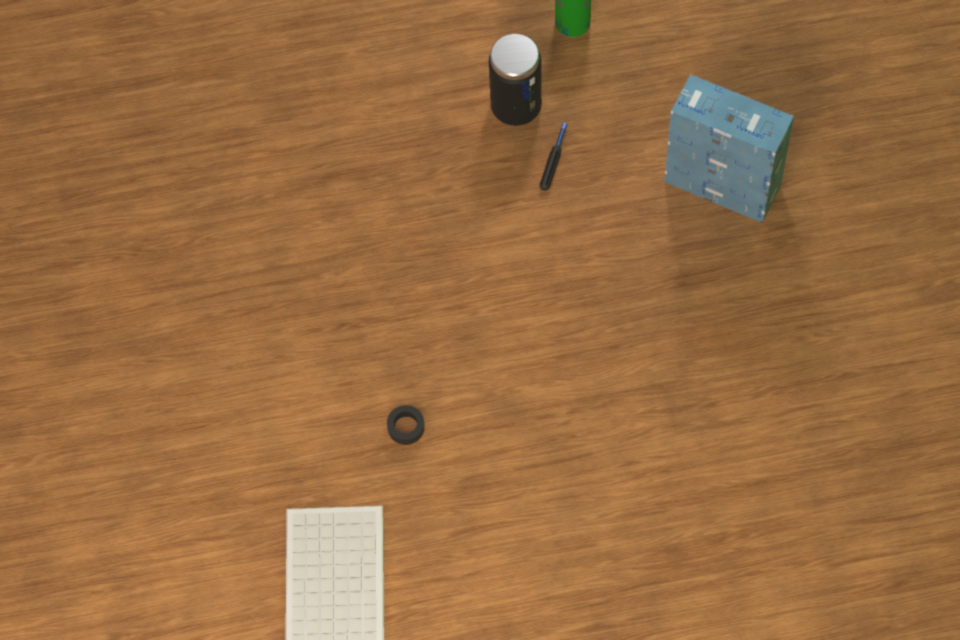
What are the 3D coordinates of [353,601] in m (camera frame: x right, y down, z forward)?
(-0.168, 0.373, 3.058)

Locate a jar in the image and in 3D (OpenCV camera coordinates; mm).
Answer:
[515,79], at (50, -339, 3248)

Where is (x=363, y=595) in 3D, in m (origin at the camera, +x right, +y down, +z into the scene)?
(-0.155, 0.366, 3.064)

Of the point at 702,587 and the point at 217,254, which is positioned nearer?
the point at 702,587

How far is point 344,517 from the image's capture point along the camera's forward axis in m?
3.107

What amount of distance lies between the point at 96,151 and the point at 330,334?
1.510 feet

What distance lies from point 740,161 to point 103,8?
39.63 inches

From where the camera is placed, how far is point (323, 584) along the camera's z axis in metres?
3.069

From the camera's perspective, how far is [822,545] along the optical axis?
3.089 meters

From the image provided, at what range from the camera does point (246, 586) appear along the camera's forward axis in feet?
10.132

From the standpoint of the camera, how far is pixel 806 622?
3046 mm

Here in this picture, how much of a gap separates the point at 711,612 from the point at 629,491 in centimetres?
20.1

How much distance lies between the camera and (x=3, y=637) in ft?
10.067

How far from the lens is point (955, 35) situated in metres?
3.411

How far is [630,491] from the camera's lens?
312.9 centimetres

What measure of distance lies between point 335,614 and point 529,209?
66.2cm
